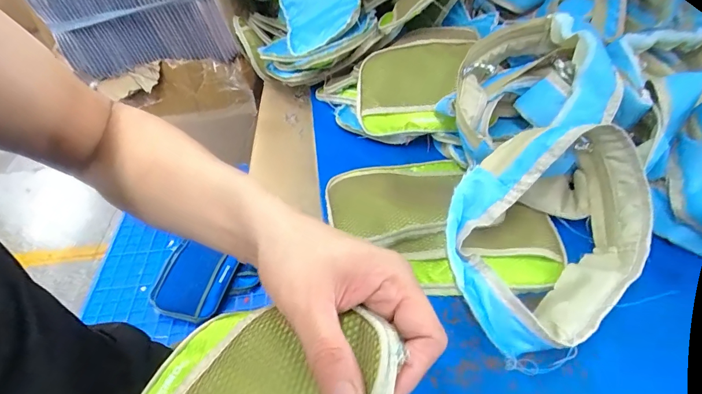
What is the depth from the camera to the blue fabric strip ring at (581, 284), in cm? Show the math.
Edges: (549, 126), (549, 349)
Real size across the line of sight ≈ 21.1 cm
Size in pixels = 349 - 126 = 223 px
Focal length ≈ 380 px
Depth = focal length * real size / size in pixels = 380 * 21.1 / 223 = 36.0 cm
